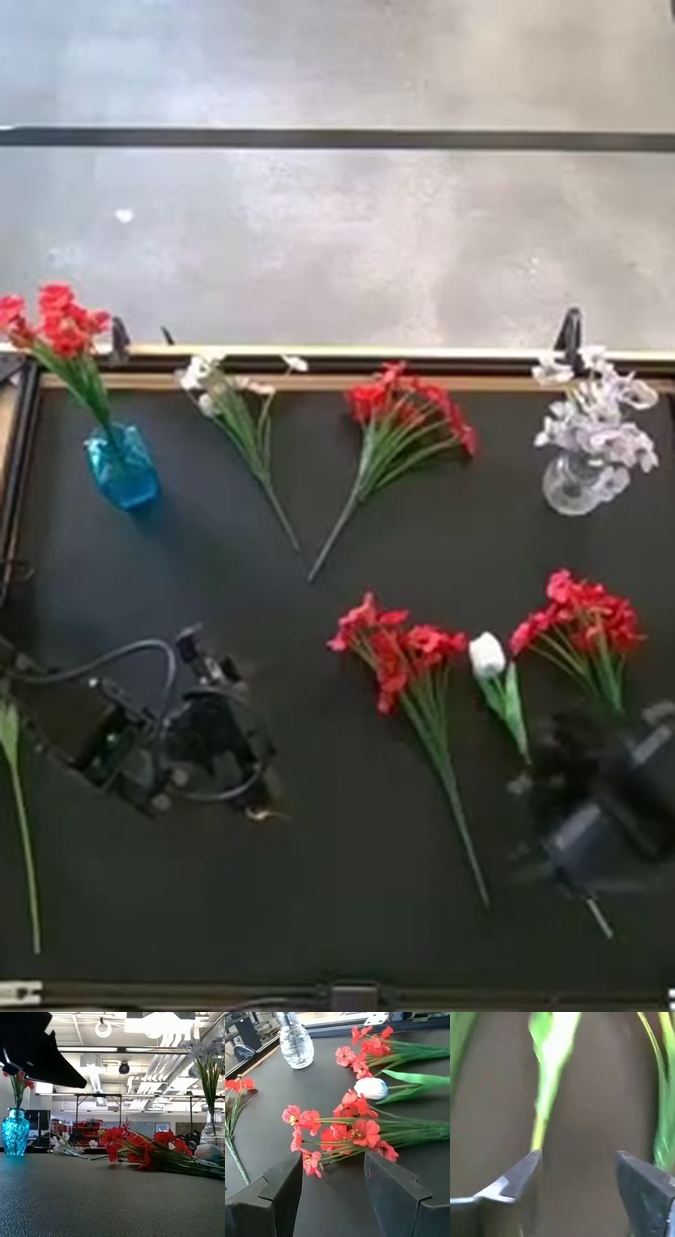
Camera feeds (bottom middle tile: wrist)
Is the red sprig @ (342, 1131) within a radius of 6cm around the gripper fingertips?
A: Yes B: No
B
